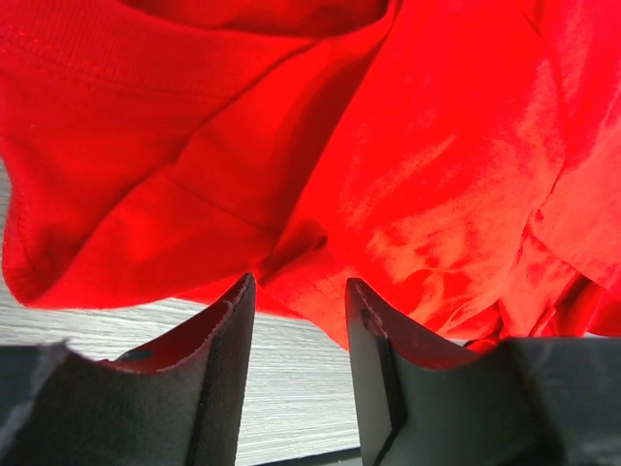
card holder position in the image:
No card holder in this image
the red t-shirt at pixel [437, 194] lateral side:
Right
